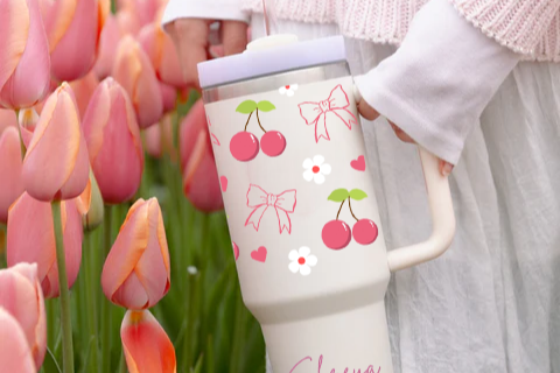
the tulip seen at [113, 142] width, estimated: 36 mm
the tulip seen at [113, 142] size along longest axis: 84 mm
the white tumbler lid seen at [271, 58] estimated length: 93 mm
camera-to-white tumbler lid seen at [271, 58] distance: 957 mm
depth reading for the tulip seen at [113, 142]: 1024 mm
